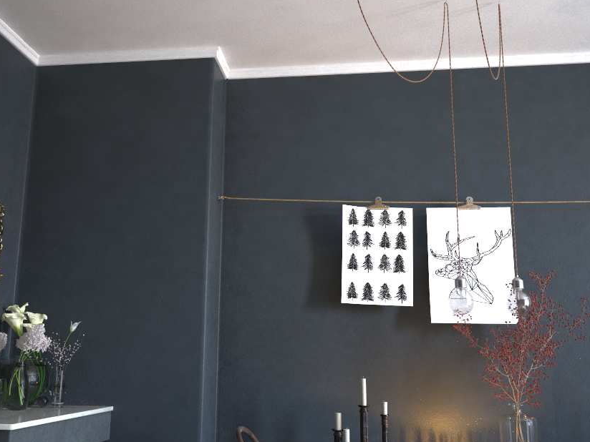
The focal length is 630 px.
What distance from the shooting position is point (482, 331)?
351 centimetres

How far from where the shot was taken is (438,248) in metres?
3.54

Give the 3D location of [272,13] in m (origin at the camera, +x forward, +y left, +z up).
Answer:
(3.35, 0.12, 1.09)

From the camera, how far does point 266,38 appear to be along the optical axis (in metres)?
3.60

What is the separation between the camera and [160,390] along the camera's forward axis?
3325 millimetres

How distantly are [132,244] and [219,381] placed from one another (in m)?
0.92

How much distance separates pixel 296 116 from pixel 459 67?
101 centimetres

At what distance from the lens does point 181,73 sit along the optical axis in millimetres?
3709

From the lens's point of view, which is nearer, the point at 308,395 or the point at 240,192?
the point at 308,395

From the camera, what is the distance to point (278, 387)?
3557mm

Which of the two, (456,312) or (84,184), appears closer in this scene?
(456,312)

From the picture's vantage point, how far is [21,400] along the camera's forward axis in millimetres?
2974

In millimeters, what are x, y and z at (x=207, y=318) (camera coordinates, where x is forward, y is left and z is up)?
(3415, 474, -528)

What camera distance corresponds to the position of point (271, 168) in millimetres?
3841

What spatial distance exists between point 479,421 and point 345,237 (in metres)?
1.22

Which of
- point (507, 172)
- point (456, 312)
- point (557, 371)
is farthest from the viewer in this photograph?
point (507, 172)

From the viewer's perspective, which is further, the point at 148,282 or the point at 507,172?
the point at 507,172

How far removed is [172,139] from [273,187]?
0.66 metres

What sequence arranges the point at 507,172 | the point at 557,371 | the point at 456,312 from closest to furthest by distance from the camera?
the point at 456,312 → the point at 557,371 → the point at 507,172

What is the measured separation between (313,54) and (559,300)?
1.98 meters

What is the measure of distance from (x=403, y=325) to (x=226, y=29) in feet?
6.28

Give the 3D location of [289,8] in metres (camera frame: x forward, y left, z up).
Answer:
(3.30, 0.03, 1.10)

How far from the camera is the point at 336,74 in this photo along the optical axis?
155 inches
